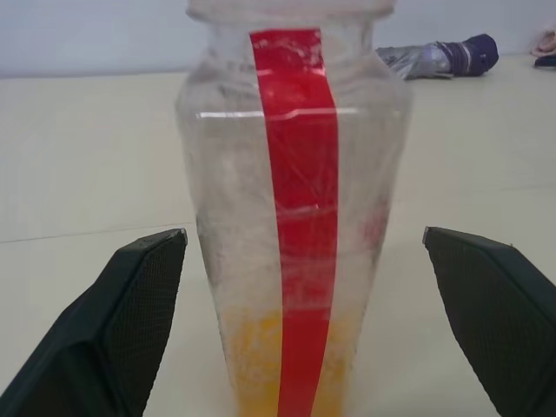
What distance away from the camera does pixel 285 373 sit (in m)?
0.099

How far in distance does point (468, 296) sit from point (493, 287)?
1.0cm

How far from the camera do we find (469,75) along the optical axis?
0.502 meters

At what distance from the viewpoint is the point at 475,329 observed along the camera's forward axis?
0.077 meters

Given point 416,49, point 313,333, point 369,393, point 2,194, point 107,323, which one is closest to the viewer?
point 107,323

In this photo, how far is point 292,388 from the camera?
0.101 m

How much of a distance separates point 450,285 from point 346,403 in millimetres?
72

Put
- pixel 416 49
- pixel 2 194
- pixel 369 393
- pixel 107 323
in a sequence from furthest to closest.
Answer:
pixel 416 49, pixel 2 194, pixel 369 393, pixel 107 323

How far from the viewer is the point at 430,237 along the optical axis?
3.90 inches

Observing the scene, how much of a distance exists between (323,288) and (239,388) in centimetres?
5.0

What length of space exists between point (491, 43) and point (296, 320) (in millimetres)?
564

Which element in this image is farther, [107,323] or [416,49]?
[416,49]

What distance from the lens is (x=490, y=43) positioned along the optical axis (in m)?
0.487

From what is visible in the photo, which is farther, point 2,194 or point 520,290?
point 2,194

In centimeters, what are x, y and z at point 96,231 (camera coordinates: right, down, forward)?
(-12.4, 1.5, 23.2)

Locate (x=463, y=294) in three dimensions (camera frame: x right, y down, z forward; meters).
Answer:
(0.044, 0.021, 0.082)

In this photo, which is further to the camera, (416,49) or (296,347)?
(416,49)

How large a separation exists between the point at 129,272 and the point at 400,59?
49.5 centimetres

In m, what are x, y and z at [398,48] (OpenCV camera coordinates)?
(0.168, -0.228, 0.480)

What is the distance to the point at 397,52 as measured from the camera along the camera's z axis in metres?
0.473

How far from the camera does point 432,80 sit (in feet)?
1.622

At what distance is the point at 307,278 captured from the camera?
8.4cm

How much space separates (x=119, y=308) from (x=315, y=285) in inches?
1.78
